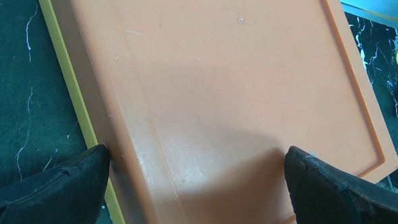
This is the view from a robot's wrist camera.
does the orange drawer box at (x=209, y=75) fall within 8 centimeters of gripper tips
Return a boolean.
true
